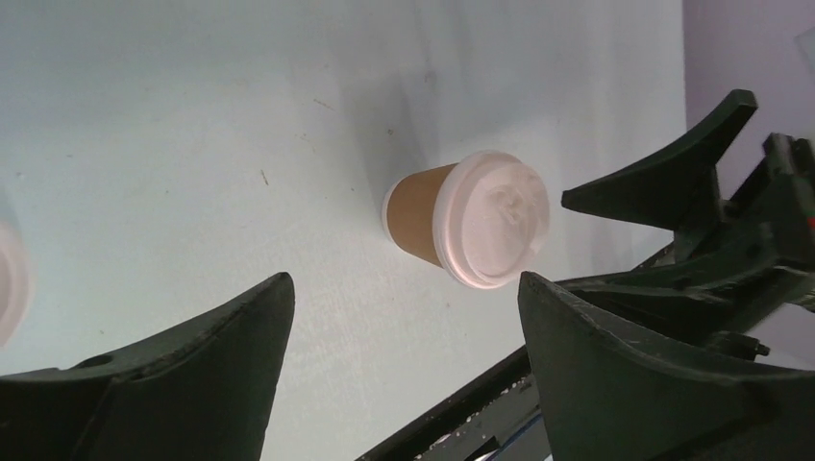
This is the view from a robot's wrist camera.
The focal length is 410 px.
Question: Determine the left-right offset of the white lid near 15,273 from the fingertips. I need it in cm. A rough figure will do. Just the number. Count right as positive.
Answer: -17

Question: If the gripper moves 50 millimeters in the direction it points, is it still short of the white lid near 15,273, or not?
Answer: no

